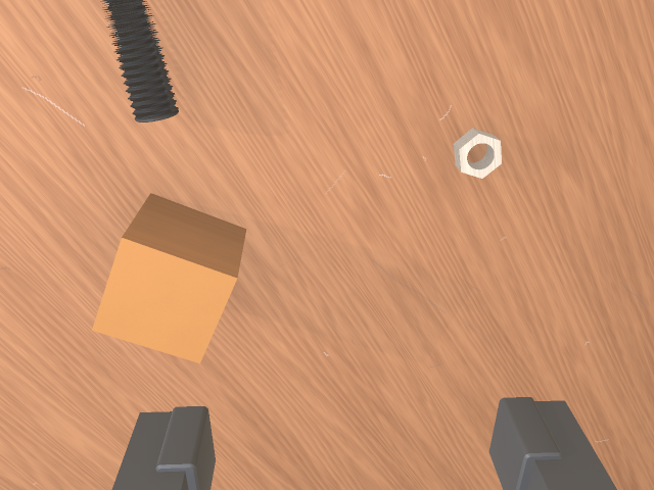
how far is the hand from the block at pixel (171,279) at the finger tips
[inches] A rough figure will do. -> About 4 in.
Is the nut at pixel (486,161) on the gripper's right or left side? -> Right.
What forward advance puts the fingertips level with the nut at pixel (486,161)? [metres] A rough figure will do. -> About 0.11 m.
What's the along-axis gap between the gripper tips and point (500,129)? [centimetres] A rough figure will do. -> About 11 cm.
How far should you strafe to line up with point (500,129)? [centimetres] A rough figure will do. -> Right 7 cm.
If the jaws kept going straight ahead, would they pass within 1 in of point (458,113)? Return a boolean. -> False
